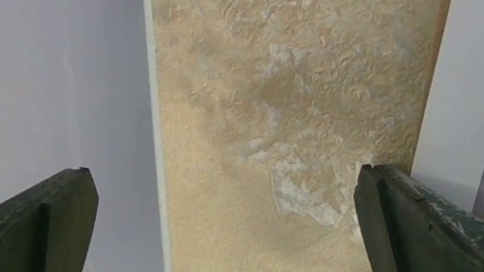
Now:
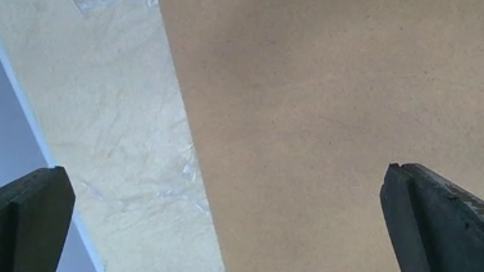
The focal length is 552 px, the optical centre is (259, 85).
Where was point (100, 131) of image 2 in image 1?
out of view
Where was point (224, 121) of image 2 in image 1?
out of view
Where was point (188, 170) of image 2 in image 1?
out of view
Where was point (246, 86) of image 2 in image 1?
out of view
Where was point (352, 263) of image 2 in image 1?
out of view
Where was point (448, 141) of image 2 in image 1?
out of view
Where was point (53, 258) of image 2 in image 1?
on the gripper
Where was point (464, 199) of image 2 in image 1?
on the gripper
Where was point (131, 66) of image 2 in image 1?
out of view
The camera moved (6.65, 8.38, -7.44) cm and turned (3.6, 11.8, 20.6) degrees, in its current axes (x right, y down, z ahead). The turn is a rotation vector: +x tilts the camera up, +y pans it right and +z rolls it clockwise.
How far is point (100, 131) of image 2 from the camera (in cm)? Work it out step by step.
Same point in image 1: out of view, so can't triangulate
Depth ≈ 26.4 cm
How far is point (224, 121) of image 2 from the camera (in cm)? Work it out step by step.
Same point in image 1: out of view, so can't triangulate
Depth ≈ 24.2 cm
